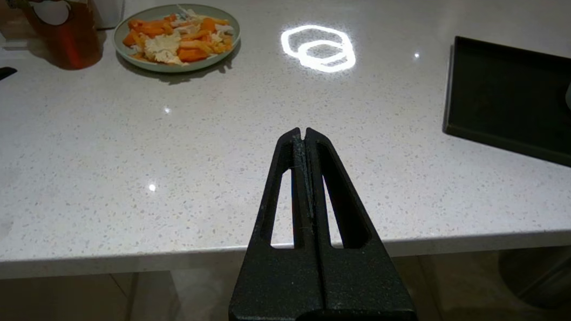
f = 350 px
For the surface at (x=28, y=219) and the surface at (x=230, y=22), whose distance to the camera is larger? The surface at (x=230, y=22).
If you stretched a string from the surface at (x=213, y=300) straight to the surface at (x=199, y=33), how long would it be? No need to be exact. 95 centimetres.
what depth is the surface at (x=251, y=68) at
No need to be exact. 55 centimetres.
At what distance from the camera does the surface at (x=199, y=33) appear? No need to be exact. 52 centimetres.
